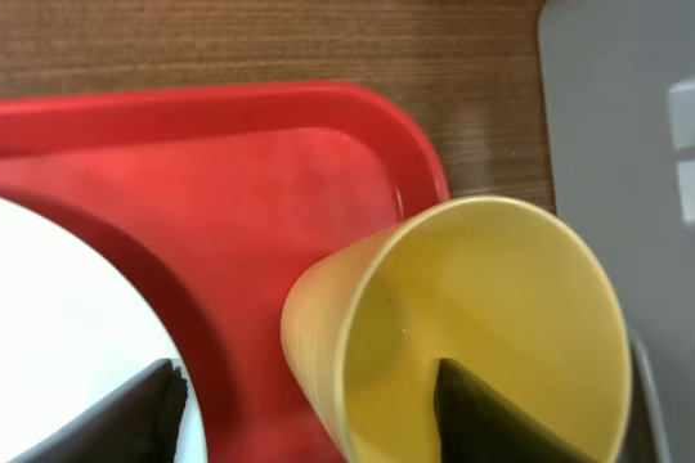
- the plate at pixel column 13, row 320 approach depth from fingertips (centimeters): 3.4
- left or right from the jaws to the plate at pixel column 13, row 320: left
